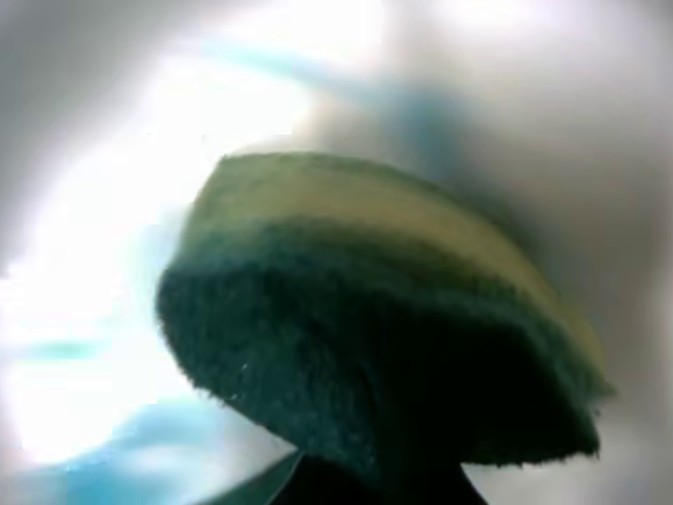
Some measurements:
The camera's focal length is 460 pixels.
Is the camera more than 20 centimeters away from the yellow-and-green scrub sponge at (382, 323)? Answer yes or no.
no
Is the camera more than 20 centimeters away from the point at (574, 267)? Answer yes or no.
no
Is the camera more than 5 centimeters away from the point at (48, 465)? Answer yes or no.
yes
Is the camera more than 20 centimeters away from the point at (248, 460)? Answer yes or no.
no
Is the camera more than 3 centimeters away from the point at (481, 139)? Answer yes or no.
yes
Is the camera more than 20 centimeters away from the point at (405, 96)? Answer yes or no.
no
